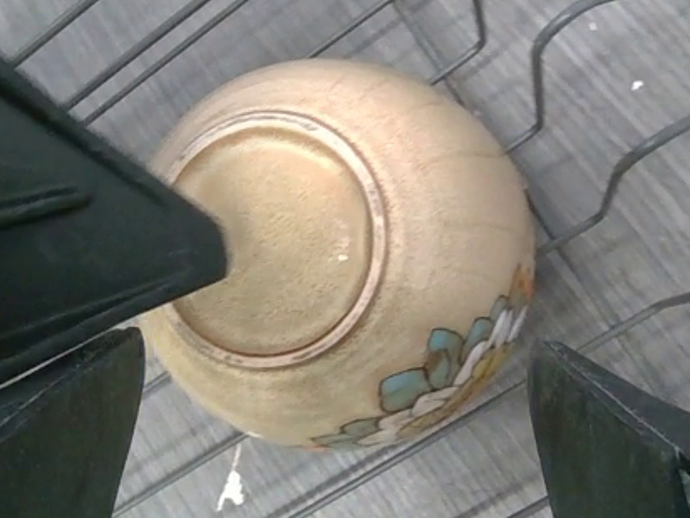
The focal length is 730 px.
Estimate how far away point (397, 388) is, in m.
0.161
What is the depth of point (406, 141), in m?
0.164
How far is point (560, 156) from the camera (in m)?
0.230
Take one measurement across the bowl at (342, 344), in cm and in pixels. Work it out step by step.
Physical span ~ 9.2 cm
Opposite edges: (326, 447), (355, 63)
Span in pixels = sqrt((355 - 326)**2 + (447 - 63)**2) = 385 px
